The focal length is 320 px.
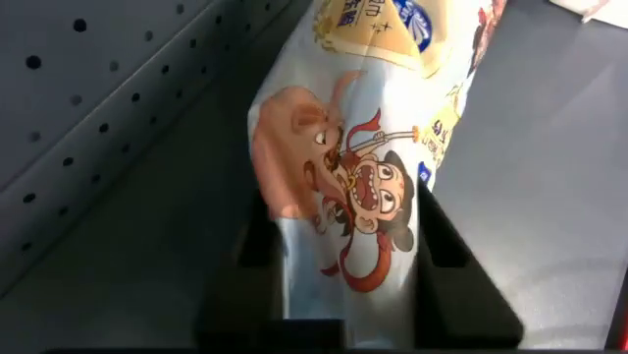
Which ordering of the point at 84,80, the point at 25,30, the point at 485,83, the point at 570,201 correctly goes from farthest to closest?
the point at 485,83
the point at 570,201
the point at 84,80
the point at 25,30

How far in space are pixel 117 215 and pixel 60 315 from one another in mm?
60

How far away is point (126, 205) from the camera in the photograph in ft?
0.65

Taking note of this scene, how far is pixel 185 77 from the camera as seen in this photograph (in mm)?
206

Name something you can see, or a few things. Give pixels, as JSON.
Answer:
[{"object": "pack", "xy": [354, 168]}]

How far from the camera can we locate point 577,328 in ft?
0.55

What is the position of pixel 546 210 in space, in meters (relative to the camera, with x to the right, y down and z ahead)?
(0.141, 0.017, 0.194)

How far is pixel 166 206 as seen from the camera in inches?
7.95

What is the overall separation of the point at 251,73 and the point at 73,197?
13.7 centimetres

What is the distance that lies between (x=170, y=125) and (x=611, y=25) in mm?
335

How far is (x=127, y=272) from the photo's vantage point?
0.621 feet

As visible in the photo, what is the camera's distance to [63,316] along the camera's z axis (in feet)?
0.59

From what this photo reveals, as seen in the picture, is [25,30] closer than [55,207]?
Yes

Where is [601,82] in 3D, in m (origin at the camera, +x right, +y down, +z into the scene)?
(0.204, -0.070, 0.228)

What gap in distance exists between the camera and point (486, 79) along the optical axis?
9.39 inches

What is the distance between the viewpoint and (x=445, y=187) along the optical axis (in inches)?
8.10

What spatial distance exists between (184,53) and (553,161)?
241 millimetres
